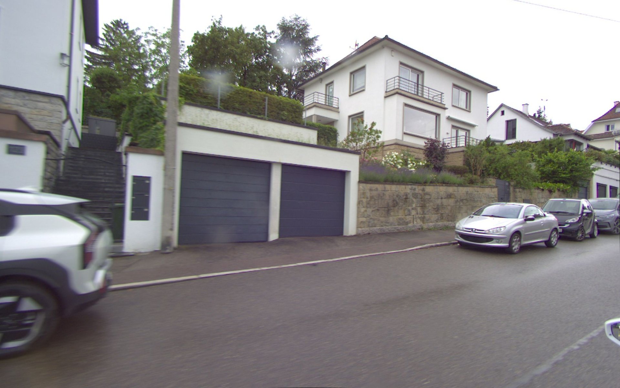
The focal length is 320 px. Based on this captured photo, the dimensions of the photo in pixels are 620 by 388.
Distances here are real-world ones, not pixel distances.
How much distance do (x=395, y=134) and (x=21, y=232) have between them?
1898 centimetres

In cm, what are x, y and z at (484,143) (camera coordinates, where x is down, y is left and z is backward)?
(-320, -1085, -2000)

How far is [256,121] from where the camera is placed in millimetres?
12401

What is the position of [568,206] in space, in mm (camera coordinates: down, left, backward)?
(376, -9839, -12234)

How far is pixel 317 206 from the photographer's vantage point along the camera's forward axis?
11.0 meters

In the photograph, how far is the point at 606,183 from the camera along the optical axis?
27386 millimetres

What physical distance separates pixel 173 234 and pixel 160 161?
1792 mm

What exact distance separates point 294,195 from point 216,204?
104 inches

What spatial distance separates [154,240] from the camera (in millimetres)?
7843

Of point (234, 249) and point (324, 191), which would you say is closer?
point (234, 249)

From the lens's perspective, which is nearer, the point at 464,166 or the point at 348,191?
the point at 348,191

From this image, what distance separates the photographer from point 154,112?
1021 centimetres

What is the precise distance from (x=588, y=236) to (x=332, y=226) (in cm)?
971

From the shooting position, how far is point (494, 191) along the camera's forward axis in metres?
16.8

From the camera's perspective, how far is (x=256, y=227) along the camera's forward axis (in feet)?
31.8

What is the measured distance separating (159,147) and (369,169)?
23.9 ft

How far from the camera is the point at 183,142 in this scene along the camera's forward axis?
8203 mm

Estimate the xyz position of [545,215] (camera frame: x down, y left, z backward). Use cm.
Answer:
(57, -740, -1009)

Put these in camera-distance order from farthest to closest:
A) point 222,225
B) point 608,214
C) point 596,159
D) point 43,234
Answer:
point 596,159, point 608,214, point 222,225, point 43,234

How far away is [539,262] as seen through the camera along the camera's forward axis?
24.3 ft

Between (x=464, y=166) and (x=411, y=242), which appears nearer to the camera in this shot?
(x=411, y=242)

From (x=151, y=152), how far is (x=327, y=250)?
496 centimetres

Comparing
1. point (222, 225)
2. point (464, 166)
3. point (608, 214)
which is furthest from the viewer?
point (464, 166)
